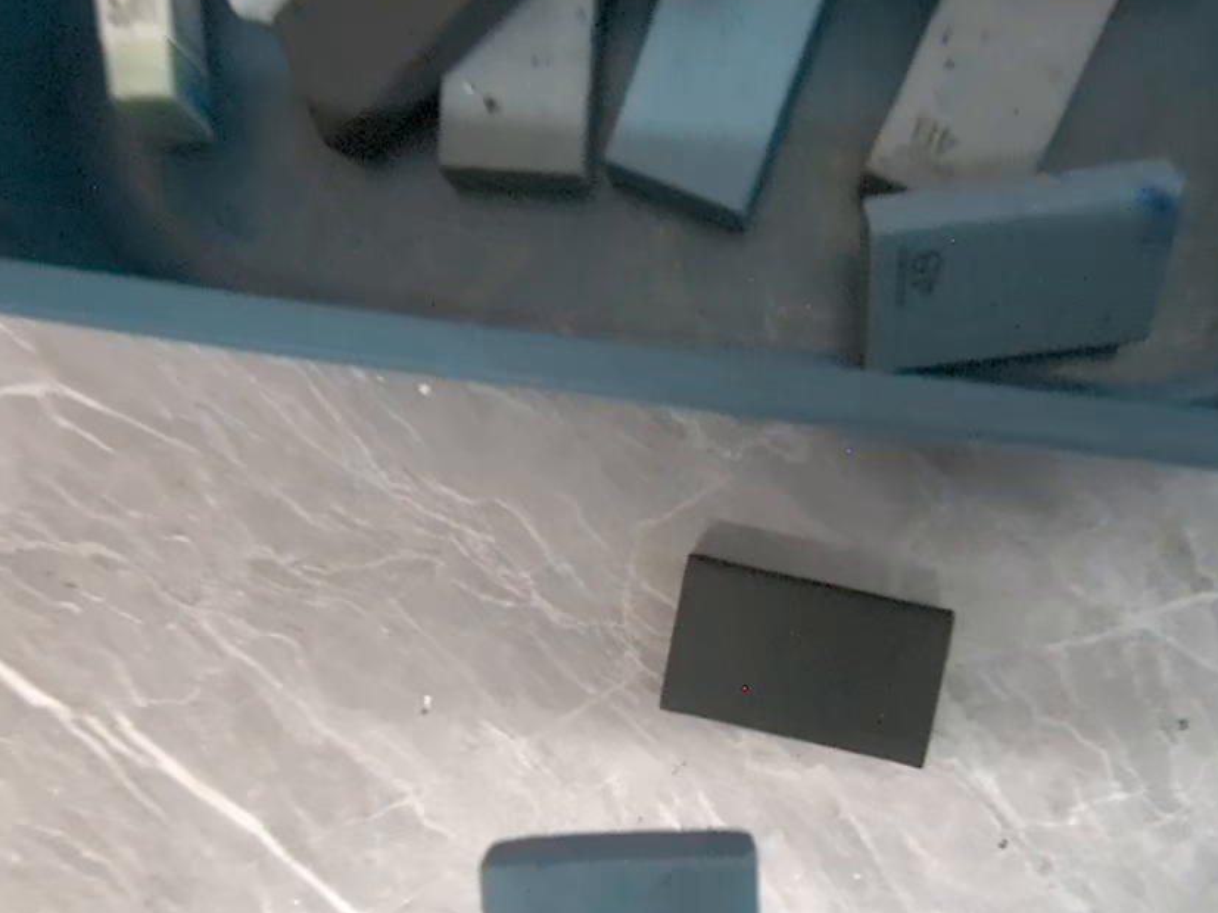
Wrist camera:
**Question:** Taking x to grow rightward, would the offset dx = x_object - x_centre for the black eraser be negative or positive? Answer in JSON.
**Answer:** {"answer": "positive"}

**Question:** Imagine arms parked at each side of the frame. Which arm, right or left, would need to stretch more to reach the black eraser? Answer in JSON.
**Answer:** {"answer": "left"}

